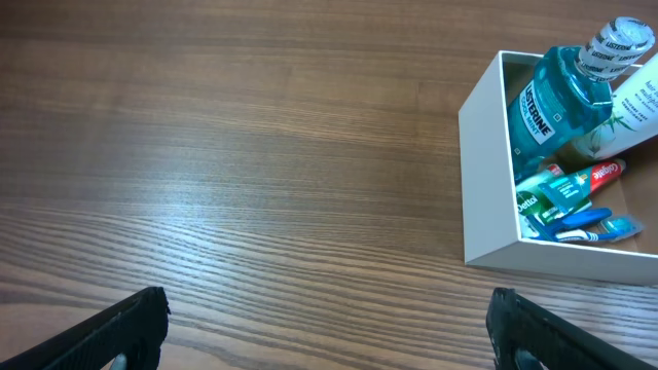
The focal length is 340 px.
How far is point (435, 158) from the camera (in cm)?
38.1
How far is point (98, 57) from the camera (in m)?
0.432
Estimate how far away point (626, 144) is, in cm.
32.1
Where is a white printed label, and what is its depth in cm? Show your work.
Location: (540, 128)
Edge pixels: (523, 90), (545, 141)
Apparent size = √((545 - 523)² + (141 - 90)²) = 56 px
Real size ≈ 5.4 cm
Depth = focal length · real size / apparent size = 340 · 5.4 / 56 = 32.8 cm
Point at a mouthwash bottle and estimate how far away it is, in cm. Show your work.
Location: (560, 107)
Edge pixels: (546, 54), (598, 124)
Apparent size = √((598 - 546)² + (124 - 54)²) = 87 px
Real size ≈ 7.1 cm
Depth = focal length · real size / apparent size = 340 · 7.1 / 87 = 27.7 cm
